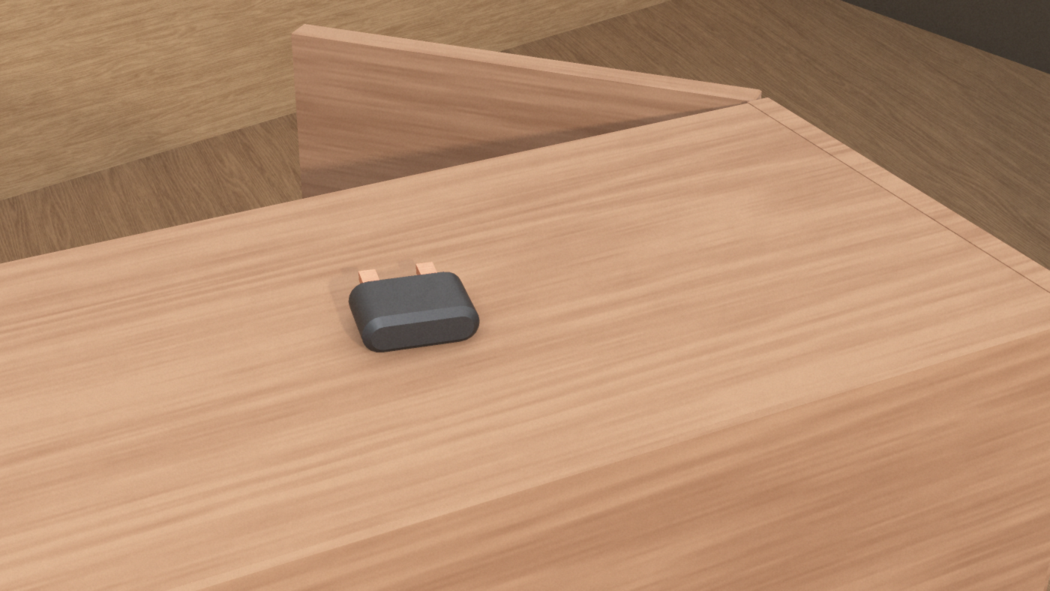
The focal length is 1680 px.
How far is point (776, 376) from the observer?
1.926ft

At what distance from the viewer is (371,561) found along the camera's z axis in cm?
51.2

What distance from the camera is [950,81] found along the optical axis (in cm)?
420.6

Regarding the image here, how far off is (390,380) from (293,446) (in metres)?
0.049

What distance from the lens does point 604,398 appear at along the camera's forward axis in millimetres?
574

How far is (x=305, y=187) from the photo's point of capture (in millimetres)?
915

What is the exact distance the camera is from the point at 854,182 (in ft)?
2.367

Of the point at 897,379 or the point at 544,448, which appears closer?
the point at 544,448

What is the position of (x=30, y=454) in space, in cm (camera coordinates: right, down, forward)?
(-16.0, 5.1, 54.4)

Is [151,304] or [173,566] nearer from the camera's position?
[173,566]

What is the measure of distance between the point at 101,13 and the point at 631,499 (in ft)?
10.628

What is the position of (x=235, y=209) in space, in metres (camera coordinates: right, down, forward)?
(-0.614, -0.182, 3.569)

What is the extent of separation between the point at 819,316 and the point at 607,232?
0.100m

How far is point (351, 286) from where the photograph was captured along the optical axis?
0.641m

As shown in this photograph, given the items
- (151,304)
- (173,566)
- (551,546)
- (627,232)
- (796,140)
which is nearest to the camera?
(173,566)

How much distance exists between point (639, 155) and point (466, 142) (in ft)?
0.483

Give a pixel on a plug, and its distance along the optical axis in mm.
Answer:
(412,310), 596 mm

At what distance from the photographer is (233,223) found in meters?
0.685
